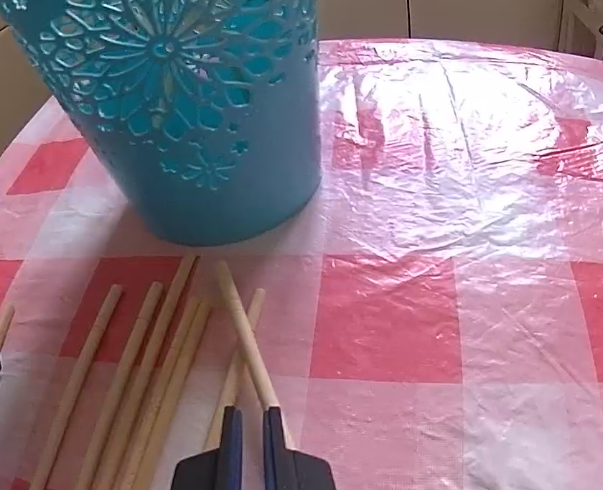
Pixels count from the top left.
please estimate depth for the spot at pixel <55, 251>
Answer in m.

About 0.213 m

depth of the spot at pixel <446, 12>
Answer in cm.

About 90.0 cm

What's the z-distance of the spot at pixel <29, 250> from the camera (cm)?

About 21.6 cm

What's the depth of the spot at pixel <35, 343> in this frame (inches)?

About 6.8 in

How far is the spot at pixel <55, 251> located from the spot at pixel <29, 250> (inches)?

About 0.8 in

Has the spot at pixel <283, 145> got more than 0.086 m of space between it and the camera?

Yes

